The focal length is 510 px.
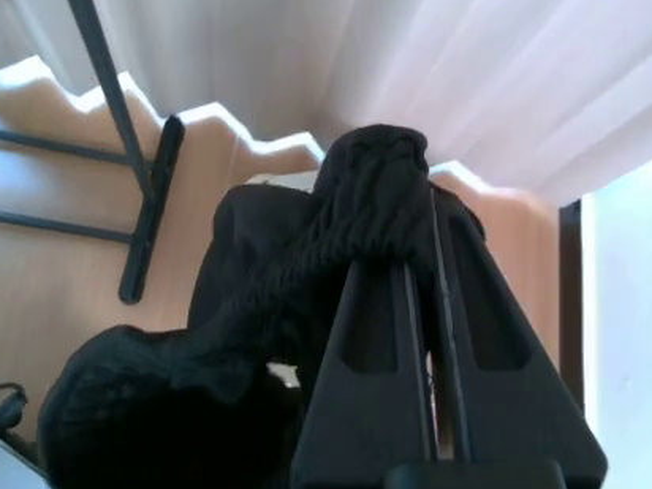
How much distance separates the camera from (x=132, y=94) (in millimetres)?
1141

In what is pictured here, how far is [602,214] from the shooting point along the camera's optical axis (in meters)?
1.110

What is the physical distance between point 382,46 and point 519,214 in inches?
25.70

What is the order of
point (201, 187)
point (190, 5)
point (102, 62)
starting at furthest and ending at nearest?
point (201, 187) > point (190, 5) > point (102, 62)

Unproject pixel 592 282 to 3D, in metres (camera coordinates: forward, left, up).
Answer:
(1.100, -0.600, -0.086)

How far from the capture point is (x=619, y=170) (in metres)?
1.021

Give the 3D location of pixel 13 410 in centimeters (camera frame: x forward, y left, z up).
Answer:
(76.3, 43.5, -23.3)

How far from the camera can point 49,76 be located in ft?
3.688

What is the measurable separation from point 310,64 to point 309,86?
0.072m

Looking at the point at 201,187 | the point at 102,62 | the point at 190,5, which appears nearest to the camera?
the point at 102,62

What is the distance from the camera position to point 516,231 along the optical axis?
1232mm

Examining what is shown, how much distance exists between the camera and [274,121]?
3.523 ft

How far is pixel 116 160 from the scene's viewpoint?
1.094 metres

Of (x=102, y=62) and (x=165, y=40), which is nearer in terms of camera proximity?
(x=102, y=62)

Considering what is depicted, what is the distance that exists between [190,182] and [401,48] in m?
0.552

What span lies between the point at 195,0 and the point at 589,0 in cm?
59.3

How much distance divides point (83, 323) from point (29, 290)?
0.114m

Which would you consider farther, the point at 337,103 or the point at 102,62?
the point at 337,103

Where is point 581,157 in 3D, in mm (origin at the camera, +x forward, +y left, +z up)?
(1049, -550, 187)

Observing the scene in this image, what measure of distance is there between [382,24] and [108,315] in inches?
28.49

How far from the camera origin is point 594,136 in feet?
3.156

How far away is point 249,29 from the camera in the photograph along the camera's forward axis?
0.846 metres

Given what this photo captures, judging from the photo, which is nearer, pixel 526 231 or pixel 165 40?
pixel 165 40
